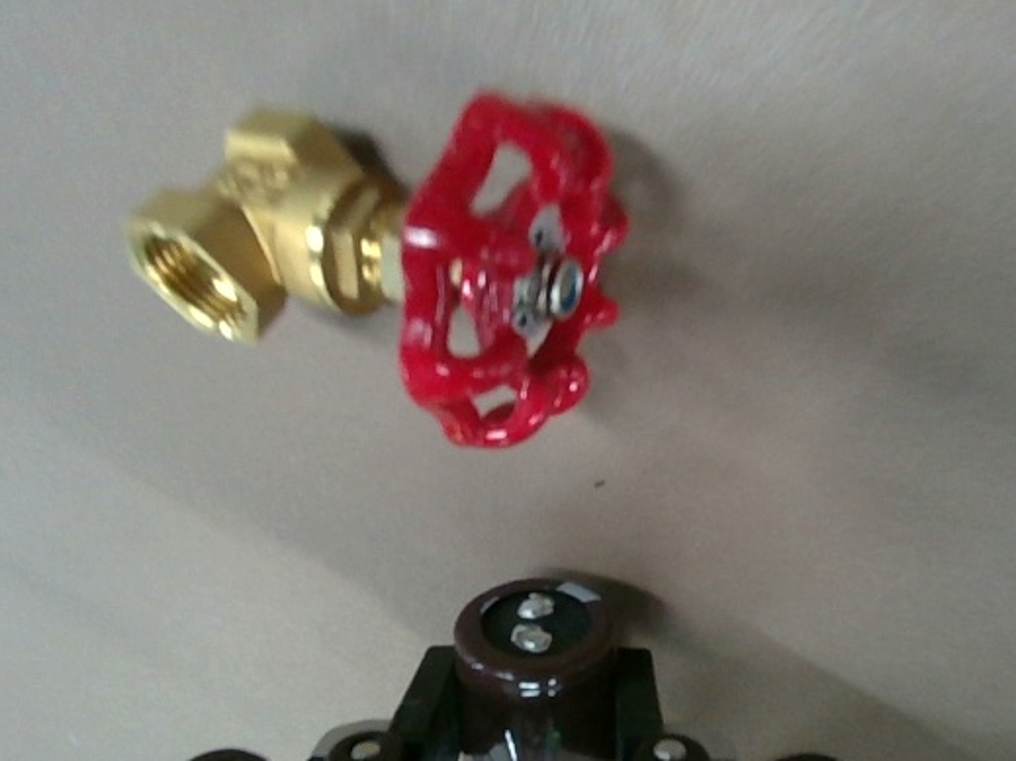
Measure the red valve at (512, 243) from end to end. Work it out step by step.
Real size ≈ 4.6 cm
Opposite edges: (493, 445), (526, 105)
Apparent size = sqrt((526 - 493)^2 + (445 - 105)^2) = 342 px
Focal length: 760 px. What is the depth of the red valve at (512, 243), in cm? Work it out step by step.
Distance from the camera = focal length * real size / apparent size = 760 * 4.6 / 342 = 10.2 cm
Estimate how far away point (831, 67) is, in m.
0.11
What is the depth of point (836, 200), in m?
0.12
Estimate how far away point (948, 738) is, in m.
0.15
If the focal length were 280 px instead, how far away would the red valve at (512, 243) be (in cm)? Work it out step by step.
Distance from the camera = focal length * real size / apparent size = 280 * 4.6 / 342 = 3.8 cm
